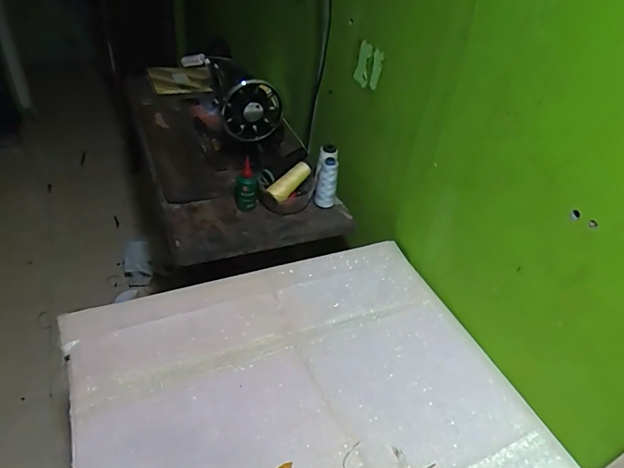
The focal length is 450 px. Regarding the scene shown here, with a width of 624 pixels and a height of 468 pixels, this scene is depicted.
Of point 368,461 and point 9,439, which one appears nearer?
point 368,461

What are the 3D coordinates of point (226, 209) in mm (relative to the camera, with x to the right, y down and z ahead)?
(-182, -53, 950)

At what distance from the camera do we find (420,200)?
83.7 centimetres

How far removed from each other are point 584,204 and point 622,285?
0.10m

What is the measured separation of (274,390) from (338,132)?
62.5 cm

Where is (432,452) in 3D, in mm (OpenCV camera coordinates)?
(160, 290, 592)

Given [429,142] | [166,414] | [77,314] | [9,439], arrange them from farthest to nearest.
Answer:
1. [9,439]
2. [429,142]
3. [77,314]
4. [166,414]

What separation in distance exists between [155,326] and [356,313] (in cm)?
33.0

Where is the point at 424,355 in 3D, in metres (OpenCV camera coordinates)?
(0.178, 0.194, 0.709)

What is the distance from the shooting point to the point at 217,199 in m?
0.96

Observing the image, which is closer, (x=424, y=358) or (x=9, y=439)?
(x=424, y=358)

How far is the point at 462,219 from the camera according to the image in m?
0.75

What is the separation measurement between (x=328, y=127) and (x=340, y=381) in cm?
62.2

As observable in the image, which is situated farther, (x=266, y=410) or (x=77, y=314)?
(x=77, y=314)

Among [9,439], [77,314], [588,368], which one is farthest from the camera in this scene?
[9,439]

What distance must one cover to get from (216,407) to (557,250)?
0.50 meters

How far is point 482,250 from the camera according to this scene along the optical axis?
0.71 metres

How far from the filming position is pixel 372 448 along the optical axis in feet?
1.93

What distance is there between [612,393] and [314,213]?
61.5 cm

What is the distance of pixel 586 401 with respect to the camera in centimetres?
54.8

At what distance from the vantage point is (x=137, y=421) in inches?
23.40

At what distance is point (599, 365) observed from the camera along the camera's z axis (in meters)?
0.53

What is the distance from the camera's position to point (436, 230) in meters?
0.82
